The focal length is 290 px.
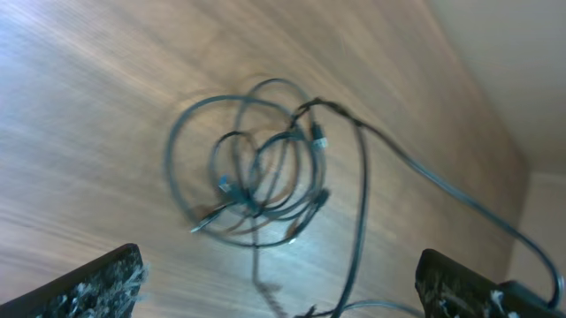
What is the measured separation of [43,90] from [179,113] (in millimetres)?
100

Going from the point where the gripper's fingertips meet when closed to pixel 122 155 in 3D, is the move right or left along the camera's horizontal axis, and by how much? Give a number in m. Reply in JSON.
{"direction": "left", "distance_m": 0.139}

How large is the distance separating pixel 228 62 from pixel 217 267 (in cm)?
21.5

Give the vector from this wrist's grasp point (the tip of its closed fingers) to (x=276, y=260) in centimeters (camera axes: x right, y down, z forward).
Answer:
(-0.8, 8.7, 25.0)

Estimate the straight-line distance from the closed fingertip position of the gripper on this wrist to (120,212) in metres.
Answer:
0.209

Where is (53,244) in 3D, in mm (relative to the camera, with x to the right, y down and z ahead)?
(-182, 67, 224)

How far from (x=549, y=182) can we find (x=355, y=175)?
0.770 m

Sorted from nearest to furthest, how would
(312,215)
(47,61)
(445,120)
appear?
(47,61)
(312,215)
(445,120)

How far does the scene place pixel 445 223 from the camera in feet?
1.862

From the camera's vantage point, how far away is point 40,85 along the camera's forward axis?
21.4cm

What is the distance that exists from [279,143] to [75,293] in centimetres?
27.9

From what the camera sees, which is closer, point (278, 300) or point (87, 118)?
point (87, 118)

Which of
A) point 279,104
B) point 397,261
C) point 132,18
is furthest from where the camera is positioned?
point 397,261

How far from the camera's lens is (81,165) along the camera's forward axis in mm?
231

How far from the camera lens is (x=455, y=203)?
1.930ft

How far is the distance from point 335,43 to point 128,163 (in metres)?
0.286

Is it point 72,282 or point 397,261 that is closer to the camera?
point 72,282

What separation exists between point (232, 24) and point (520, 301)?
308 millimetres

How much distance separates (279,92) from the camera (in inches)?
13.10

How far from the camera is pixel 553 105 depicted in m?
0.593

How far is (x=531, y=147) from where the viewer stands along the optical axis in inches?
29.48

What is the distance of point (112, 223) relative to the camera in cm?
24.6

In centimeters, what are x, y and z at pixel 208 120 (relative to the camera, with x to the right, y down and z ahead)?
(-7.6, -3.9, 28.8)

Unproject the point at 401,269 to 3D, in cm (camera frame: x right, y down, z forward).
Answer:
(20.5, 19.2, 49.5)

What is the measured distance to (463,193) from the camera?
605 millimetres

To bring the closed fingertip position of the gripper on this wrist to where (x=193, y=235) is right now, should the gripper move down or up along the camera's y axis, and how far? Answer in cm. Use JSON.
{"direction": "down", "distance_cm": 4.2}

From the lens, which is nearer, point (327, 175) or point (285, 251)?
point (285, 251)
